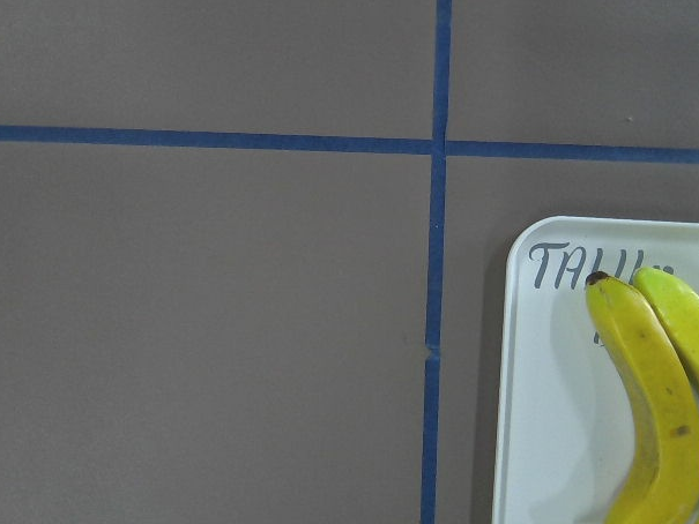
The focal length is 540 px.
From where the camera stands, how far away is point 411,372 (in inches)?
14.21

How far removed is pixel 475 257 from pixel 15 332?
0.306m

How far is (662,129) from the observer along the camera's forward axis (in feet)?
1.174

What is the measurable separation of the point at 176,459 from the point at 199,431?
25 mm

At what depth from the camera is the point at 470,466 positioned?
1.198ft

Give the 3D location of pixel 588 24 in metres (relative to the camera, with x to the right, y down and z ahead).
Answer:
(0.159, -0.158, 0.353)

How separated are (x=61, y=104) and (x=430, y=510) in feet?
1.189

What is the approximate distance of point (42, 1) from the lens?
1.123 feet

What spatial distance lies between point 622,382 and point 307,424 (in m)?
0.216

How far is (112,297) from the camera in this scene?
0.353m

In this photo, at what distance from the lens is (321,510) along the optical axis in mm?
364

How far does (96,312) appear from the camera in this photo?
13.90 inches

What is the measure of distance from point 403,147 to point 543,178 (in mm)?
96

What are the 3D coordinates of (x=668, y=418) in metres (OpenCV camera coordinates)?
(0.199, 0.098, 0.333)

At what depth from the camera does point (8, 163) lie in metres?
0.347

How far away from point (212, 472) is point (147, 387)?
7.2 centimetres

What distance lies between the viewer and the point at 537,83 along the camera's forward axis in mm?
354

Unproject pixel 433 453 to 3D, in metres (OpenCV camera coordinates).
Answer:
(0.057, 0.130, 0.364)
